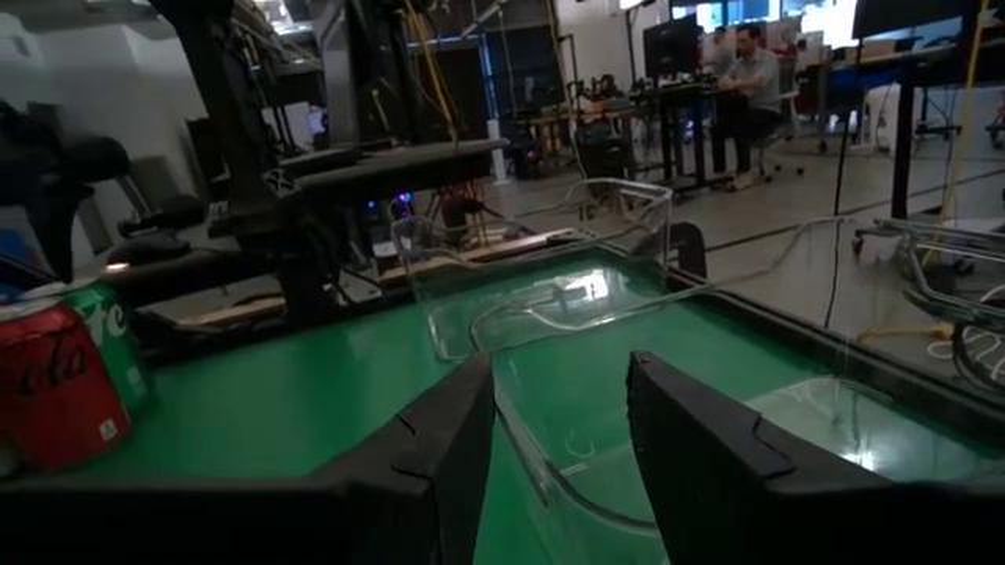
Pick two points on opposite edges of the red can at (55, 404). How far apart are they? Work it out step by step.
Actual span ≈ 12.8 cm
Opposite edges: (13, 304), (80, 461)
Span in pixels = √((80 − 13)² + (461 − 304)²) = 171 px
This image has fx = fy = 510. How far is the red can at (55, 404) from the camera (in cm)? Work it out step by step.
Distance = focal length × actual span / span in pixels = 510 × 12.8 / 171 = 38.2 cm
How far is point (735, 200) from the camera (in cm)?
351.3
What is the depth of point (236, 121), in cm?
50.1
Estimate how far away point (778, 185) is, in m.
3.671
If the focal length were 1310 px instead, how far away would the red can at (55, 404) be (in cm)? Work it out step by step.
Distance = focal length × actual span / span in pixels = 1310 × 12.8 / 171 = 98.1 cm
